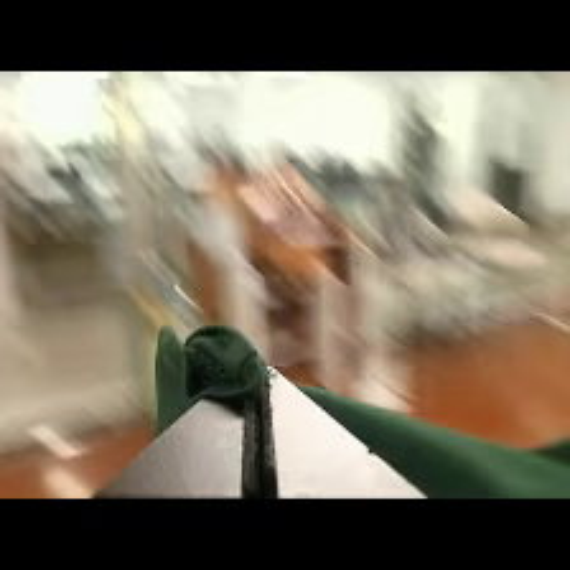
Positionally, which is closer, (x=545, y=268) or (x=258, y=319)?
(x=258, y=319)

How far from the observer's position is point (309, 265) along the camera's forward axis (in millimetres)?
2486

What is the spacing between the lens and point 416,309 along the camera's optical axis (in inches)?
119.76

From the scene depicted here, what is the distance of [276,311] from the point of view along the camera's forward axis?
8.237 feet

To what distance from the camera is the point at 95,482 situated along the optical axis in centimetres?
185.5

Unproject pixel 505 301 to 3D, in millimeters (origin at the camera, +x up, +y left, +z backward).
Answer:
(-36, -1288, -3288)

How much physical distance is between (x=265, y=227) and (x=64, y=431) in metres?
1.082

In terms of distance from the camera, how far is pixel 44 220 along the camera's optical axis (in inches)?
97.94

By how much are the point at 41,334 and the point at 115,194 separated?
65.0 centimetres

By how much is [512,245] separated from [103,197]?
2.113m

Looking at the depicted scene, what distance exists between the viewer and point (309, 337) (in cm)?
252.8

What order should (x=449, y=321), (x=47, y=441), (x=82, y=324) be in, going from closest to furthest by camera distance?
(x=47, y=441) → (x=82, y=324) → (x=449, y=321)

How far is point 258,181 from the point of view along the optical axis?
96.12 inches

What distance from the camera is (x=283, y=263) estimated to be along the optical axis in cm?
249.2

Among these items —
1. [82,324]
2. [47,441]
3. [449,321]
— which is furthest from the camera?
[449,321]

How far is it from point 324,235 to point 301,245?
110 millimetres

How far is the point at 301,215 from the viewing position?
2.517 m

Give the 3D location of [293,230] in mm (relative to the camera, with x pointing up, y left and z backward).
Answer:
(266, -116, -2515)

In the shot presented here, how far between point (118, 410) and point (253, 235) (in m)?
0.858

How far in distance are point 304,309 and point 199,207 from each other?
0.591 metres

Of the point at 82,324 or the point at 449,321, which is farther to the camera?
the point at 449,321

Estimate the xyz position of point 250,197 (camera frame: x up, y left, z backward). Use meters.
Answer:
(0.390, 0.060, -2.441)
